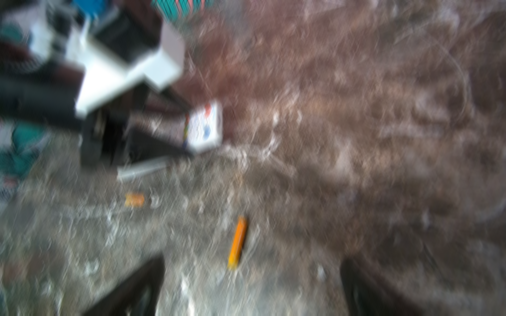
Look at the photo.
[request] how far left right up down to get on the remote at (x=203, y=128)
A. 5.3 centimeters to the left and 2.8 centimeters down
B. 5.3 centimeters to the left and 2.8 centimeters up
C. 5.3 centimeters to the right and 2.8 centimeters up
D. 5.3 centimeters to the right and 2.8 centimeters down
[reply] B
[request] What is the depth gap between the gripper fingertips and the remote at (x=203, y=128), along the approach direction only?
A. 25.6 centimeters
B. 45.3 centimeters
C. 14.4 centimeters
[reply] C
